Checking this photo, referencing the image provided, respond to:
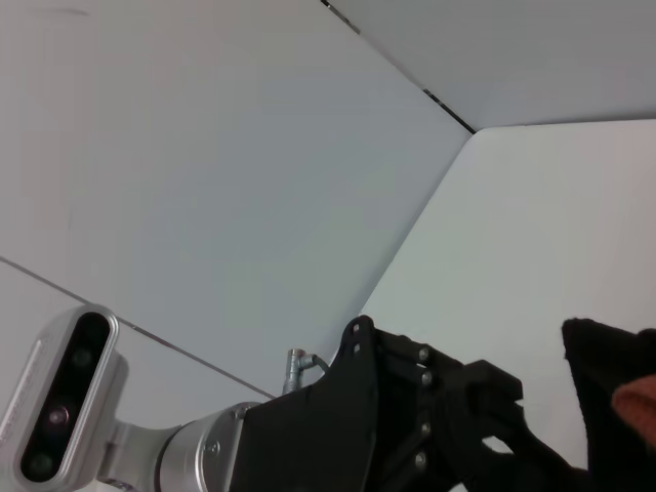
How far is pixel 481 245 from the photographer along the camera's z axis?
24.10 inches

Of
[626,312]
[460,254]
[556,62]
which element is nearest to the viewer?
[626,312]

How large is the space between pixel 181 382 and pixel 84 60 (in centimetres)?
33.8

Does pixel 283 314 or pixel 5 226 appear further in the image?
pixel 283 314

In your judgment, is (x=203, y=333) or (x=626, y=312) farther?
(x=203, y=333)

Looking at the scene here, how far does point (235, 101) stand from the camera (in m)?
0.644

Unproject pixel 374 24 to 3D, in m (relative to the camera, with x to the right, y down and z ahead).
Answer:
(0.042, -0.238, 0.666)

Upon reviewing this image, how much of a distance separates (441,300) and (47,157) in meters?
0.397

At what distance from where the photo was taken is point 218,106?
637mm

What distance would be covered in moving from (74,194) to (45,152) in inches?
1.77

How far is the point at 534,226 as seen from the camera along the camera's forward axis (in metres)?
0.564

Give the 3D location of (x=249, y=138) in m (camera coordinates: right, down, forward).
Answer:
(-0.091, -0.115, 0.657)

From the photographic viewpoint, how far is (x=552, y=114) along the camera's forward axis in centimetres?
62.3

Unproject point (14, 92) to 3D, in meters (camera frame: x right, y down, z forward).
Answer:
(-0.286, -0.138, 0.559)

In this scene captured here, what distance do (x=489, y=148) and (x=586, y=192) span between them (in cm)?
18.7

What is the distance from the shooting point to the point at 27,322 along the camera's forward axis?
59.6 centimetres

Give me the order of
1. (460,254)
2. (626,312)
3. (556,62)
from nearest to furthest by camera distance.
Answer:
(626,312) < (556,62) < (460,254)

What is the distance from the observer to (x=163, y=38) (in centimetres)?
60.4

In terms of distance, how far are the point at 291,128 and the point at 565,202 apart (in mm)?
294

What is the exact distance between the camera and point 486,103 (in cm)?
67.9

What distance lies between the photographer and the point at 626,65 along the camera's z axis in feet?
1.597

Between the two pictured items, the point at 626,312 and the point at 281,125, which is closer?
the point at 626,312

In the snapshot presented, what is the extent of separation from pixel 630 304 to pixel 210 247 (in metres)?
0.408
